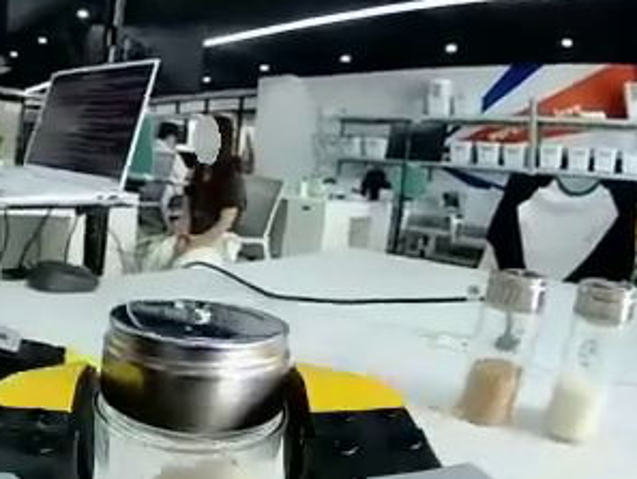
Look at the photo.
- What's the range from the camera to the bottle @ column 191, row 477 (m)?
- Around 0.09 meters.
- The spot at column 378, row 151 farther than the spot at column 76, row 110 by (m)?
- Around 4.74 meters.
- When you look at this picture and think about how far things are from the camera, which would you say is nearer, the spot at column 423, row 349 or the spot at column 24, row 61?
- The spot at column 423, row 349.
